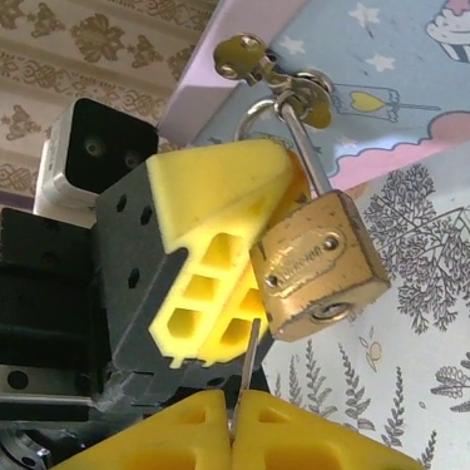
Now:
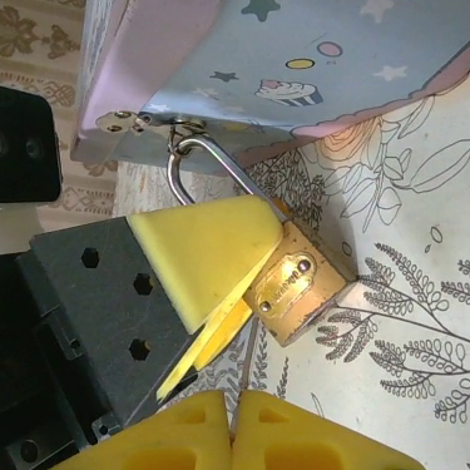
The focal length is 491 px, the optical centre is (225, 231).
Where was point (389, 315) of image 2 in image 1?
out of view
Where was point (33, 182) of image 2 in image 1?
moved
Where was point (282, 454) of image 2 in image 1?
on the gripper
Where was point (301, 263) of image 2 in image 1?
moved
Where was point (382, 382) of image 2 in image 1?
out of view
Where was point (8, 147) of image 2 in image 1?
moved
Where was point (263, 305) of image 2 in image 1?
moved
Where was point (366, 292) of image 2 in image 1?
out of view
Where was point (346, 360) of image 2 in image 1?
out of view
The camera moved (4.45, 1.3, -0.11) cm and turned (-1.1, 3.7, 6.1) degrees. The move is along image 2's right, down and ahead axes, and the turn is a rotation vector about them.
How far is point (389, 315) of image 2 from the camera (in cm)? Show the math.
In image 1: out of view, so can't triangulate
Estimated depth ≈ 12.3 cm
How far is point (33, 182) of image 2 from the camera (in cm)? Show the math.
In image 1: it moved, so can't triangulate
Estimated depth ≈ 18.3 cm
